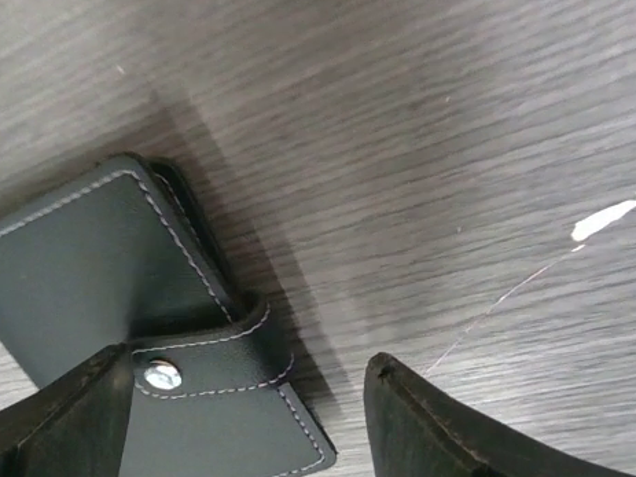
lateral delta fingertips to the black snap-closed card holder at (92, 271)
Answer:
Left: 38 millimetres.
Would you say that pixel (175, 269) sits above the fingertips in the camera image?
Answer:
Yes.
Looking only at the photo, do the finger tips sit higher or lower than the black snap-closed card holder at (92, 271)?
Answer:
Lower.
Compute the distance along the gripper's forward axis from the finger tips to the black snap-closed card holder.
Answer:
16 millimetres.
